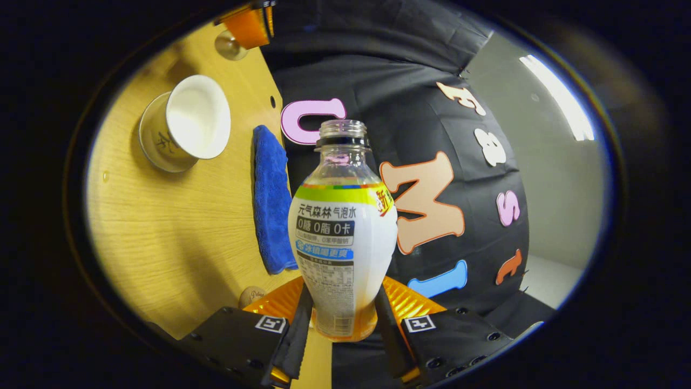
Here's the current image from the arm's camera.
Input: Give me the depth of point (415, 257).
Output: about 68.6 centimeters
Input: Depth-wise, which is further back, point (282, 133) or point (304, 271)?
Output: point (282, 133)
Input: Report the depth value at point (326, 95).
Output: about 83.2 centimeters
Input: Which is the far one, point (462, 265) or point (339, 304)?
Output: point (462, 265)
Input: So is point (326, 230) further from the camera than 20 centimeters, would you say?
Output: no
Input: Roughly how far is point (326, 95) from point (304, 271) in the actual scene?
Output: about 103.9 centimeters
